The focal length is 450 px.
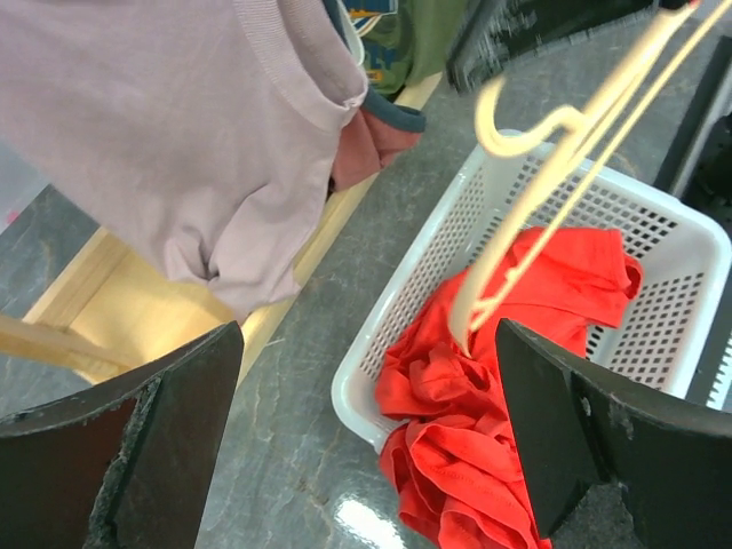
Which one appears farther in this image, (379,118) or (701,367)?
(701,367)

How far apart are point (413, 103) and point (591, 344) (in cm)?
36.4

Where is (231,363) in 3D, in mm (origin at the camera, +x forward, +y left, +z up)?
(140, 44, -27)

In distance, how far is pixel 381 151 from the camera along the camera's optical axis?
1.448 feet

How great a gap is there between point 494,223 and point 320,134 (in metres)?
0.285

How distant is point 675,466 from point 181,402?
96mm

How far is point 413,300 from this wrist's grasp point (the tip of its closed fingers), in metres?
0.321

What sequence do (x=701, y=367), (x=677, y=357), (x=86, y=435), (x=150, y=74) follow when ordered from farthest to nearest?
(x=701, y=367), (x=677, y=357), (x=150, y=74), (x=86, y=435)

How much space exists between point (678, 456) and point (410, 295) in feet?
1.290

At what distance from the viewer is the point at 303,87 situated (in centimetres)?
28.7

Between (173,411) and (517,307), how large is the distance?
1.320ft

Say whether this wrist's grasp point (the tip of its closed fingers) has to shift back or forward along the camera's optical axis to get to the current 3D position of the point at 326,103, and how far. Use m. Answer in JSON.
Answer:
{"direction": "forward", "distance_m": 0.151}

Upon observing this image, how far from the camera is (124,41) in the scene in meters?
0.265

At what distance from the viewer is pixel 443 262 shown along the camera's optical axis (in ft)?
1.639

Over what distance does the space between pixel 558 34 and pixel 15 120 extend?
351mm

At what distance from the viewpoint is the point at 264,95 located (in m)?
0.299

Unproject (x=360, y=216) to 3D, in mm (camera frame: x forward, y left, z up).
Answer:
(566, 15, 75)

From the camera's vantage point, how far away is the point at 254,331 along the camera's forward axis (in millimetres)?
472

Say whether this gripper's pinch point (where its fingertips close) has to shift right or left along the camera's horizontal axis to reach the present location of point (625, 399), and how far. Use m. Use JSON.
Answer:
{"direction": "right", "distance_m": 0.048}

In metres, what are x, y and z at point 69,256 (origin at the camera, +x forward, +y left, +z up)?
(0.571, 0.390, 0.025)

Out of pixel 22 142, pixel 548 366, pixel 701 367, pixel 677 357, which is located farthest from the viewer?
pixel 701 367

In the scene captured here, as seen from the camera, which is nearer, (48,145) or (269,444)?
(48,145)

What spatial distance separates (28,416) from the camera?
0.076 m

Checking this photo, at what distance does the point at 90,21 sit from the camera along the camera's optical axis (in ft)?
0.821

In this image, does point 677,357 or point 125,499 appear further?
point 677,357

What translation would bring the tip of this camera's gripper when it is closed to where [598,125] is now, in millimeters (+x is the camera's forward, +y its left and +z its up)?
(93, -125, 101)

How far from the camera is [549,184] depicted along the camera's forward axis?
25.4 centimetres
